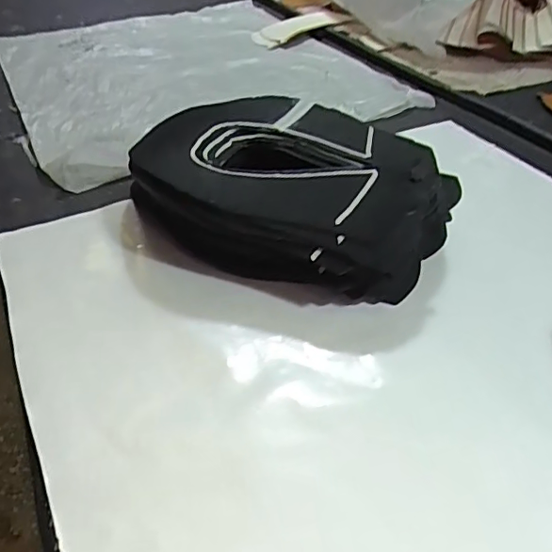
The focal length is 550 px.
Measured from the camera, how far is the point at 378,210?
403mm

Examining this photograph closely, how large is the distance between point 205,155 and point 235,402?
22.3 centimetres

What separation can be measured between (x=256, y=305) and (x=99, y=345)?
120 mm

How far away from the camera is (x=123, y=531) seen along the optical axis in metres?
0.293

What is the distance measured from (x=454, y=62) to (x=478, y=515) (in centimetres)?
73.0

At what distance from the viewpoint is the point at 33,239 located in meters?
0.518

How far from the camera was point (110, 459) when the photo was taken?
1.084 feet

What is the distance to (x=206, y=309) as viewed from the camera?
426 mm

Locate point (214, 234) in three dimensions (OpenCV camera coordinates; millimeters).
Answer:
(-49, -33, 436)

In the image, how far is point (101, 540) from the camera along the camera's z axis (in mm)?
291

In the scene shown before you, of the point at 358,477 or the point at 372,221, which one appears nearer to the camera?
the point at 358,477

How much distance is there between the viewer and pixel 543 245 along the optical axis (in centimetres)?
47.9

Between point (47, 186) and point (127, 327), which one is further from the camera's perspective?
point (47, 186)

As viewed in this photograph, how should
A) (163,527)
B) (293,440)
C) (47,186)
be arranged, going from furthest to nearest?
(47,186)
(293,440)
(163,527)

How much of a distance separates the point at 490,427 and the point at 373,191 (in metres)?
0.182

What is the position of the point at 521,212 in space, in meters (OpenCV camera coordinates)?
(0.234, -0.061, 0.526)

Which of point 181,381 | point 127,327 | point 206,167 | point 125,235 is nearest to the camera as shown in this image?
point 181,381

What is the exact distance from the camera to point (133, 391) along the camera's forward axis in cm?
36.8

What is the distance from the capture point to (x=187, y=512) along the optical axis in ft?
0.982

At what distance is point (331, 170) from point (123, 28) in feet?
3.743

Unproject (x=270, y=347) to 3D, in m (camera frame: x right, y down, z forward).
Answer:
(-0.004, 0.051, 0.391)

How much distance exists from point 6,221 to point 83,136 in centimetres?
21.2

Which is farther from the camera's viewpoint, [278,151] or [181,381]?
[278,151]
